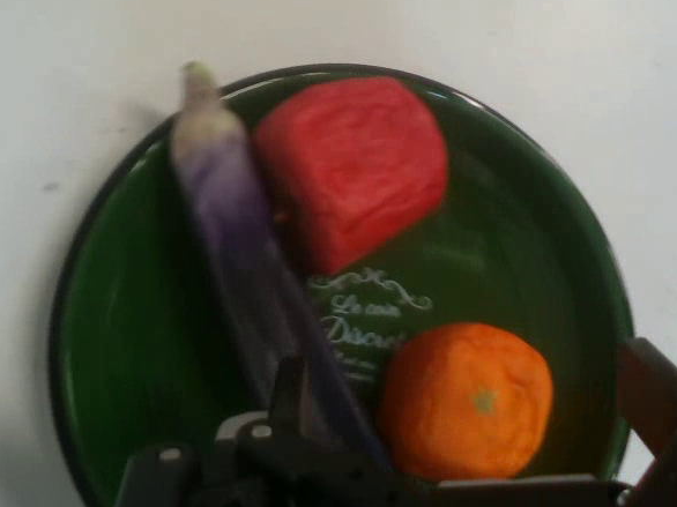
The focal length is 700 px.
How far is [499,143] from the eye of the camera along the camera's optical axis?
30.1 centimetres

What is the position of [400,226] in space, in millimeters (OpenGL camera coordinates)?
(23, 10, -261)

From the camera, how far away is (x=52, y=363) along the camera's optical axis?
0.785 ft

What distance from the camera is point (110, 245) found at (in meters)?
0.258

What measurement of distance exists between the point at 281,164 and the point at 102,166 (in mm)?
86

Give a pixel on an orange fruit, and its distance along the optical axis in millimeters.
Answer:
(467,402), 244 millimeters

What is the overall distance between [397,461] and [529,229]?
0.117 metres

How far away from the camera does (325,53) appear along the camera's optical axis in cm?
32.2

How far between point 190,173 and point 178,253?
0.127 feet

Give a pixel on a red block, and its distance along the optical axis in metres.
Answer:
[355,164], 0.245 metres

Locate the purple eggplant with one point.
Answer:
[232, 221]

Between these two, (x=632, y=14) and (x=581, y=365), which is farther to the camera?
(x=632, y=14)

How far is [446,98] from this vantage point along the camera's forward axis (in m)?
0.297

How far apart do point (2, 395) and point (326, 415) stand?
4.73 inches

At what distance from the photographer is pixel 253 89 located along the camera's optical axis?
0.276m

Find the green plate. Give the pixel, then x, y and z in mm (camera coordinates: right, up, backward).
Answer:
(562, 262), at (95, -4, -300)

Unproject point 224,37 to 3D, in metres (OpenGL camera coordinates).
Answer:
(-0.051, 0.097, -0.313)

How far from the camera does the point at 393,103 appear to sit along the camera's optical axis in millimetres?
257

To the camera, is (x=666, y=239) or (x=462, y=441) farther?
(x=666, y=239)

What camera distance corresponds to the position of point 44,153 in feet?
0.929

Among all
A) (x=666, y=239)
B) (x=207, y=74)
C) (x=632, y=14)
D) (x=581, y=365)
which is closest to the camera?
(x=207, y=74)
